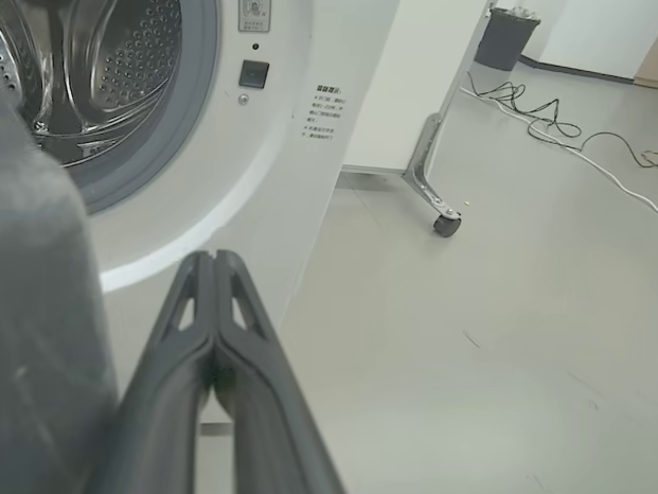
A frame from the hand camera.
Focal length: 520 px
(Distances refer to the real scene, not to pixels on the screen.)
Say how far point 443,7 is from point 578,83.

2.52 meters

What's the depth of point 443,7 in this frame?

1.14 meters

depth of point 452,66

1.24 meters

